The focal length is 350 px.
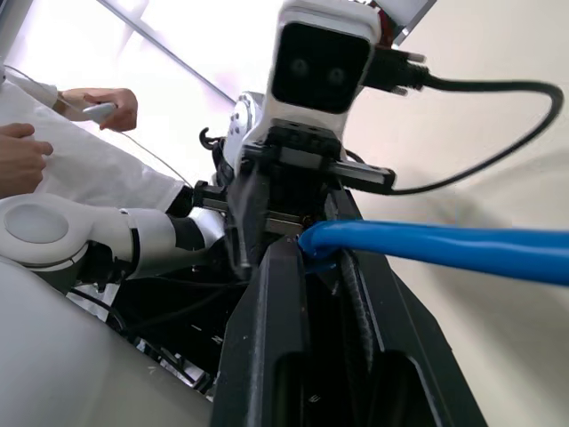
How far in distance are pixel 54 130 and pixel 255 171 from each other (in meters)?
0.854

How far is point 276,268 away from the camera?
0.071 meters

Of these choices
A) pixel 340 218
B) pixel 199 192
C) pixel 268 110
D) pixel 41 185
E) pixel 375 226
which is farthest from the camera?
pixel 41 185

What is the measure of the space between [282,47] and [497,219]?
21.0cm

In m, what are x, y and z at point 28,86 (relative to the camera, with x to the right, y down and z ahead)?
(-0.606, -0.308, 0.841)

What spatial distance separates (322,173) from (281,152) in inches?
0.85

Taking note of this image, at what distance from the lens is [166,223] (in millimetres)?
346

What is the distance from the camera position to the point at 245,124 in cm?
23.3

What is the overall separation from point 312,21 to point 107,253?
0.847ft

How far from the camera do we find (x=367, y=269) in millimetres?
70

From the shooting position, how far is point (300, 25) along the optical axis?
0.446 feet

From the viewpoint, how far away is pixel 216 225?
0.360 m

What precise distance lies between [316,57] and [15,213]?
258 mm

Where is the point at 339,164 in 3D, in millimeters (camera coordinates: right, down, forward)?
(28, -23, 162)

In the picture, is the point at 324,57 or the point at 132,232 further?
the point at 132,232

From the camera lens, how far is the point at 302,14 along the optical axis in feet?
0.449

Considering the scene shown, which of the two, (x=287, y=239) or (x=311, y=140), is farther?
(x=311, y=140)

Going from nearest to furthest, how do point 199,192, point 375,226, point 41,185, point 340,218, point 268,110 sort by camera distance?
point 375,226, point 340,218, point 268,110, point 199,192, point 41,185

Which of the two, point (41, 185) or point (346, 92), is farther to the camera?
point (41, 185)

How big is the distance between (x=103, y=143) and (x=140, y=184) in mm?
138

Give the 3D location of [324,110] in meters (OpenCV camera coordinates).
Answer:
(0.021, -0.049, 0.166)

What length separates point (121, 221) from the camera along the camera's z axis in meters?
0.318

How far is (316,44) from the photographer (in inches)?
5.56
